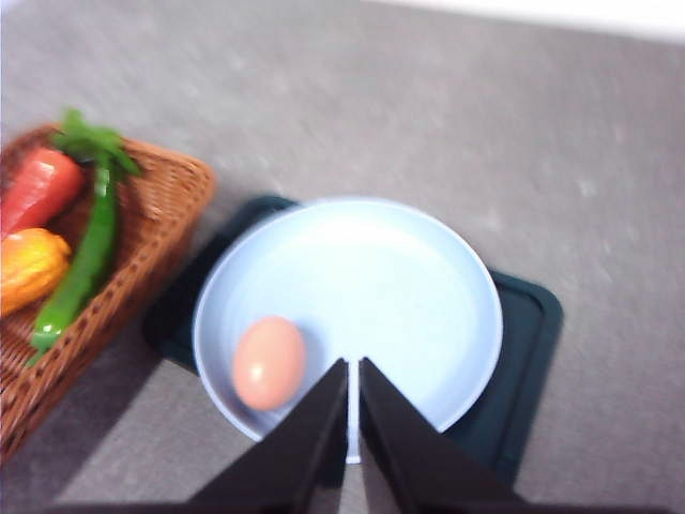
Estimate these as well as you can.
Question: what is distance of the spot at [574, 85] to the camera
No need to be exact.
Answer: ~51cm

Question: If I'm looking through this camera, how far away is the spot at [14, 492]? No need to be exact.
Answer: ~29cm

Question: Please report how much more distance separates the camera from the spot at [657, 81] than from the spot at [141, 373]. No need to be exact.
Answer: ~18cm

Question: Does the spot at [615, 235] or the spot at [168, 468] sit farther from the camera?
Answer: the spot at [615, 235]

Question: I'd like the distance from the camera to the spot at [504, 447]. No need to be exact.
Answer: ~28cm

Question: What's the as-the-crow-flies distance from the spot at [14, 492] to the spot at [168, 468]? No need to be exact.
Answer: ~9cm

